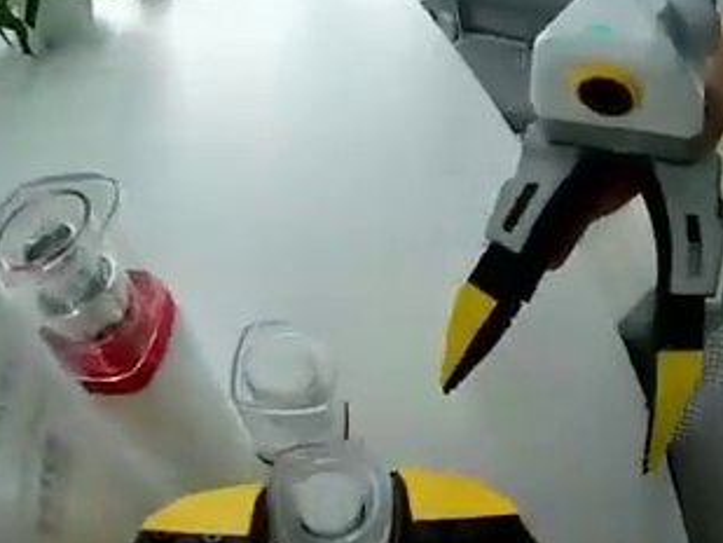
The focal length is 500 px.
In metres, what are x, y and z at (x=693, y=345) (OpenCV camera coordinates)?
(0.136, 0.031, 0.166)

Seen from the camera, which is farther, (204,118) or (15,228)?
(204,118)

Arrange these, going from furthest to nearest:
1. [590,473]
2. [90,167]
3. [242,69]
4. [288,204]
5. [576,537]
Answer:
[242,69] → [90,167] → [288,204] → [590,473] → [576,537]

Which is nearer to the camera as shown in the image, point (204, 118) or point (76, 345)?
point (76, 345)

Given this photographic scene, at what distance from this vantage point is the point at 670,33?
0.139 m

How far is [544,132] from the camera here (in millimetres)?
214

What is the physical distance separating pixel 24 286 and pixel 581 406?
10.17 inches

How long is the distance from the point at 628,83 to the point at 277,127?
0.336m

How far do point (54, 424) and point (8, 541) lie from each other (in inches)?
1.19

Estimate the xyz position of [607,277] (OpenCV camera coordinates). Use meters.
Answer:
(0.173, 0.005, 0.316)

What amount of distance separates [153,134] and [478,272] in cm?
36.0

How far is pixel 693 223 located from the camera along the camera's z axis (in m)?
0.173

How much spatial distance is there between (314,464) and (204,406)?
0.066m

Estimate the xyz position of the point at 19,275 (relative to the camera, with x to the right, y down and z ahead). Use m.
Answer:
(-0.076, 0.002, 0.091)

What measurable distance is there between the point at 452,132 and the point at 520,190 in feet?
0.706

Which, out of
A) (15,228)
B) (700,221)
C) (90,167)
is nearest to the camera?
(15,228)

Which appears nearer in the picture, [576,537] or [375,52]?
[576,537]

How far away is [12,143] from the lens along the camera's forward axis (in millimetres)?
452

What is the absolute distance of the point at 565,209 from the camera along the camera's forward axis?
21.9 cm

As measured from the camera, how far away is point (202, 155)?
40.8 cm

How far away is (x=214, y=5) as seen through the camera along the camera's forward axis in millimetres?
721

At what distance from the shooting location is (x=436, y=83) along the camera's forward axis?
48.5cm

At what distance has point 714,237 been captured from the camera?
167mm
